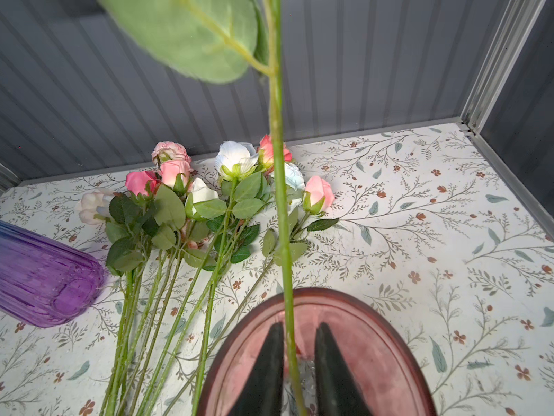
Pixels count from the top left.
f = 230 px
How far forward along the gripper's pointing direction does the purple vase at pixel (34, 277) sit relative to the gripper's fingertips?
~17.1 cm
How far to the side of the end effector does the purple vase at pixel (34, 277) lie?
left: 34.3 cm
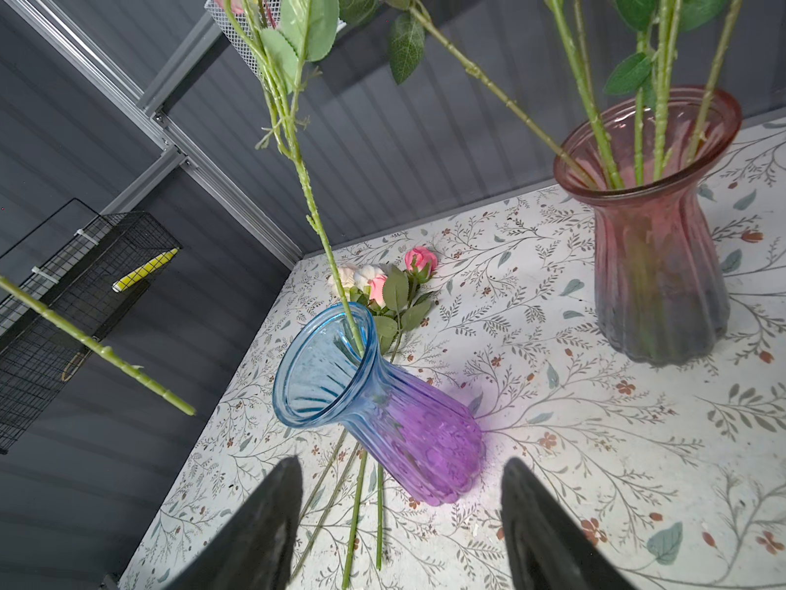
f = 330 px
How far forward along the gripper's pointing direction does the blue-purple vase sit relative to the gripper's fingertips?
~13.4 cm
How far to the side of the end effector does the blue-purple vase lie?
left: 1.4 cm
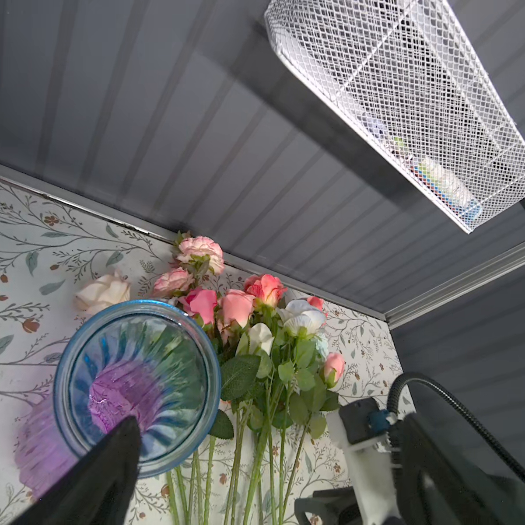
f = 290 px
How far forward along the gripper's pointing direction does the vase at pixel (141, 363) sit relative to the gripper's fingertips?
~11.3 cm
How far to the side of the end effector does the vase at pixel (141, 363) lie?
left: 9.9 cm
